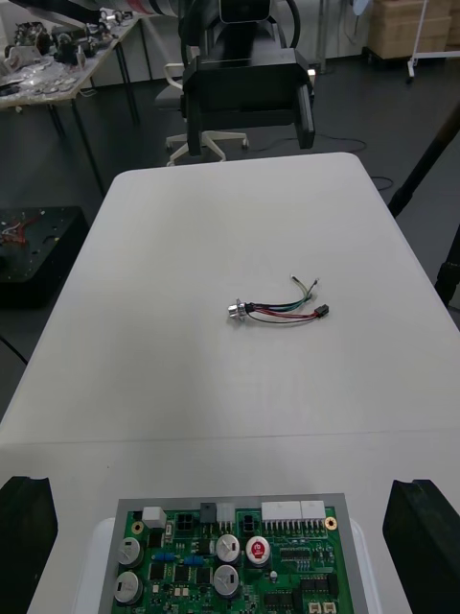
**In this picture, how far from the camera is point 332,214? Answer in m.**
About 0.88 meters

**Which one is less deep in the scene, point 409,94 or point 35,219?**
Point 35,219

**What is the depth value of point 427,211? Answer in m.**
About 2.18 meters

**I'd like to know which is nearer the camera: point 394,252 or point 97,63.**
Point 394,252

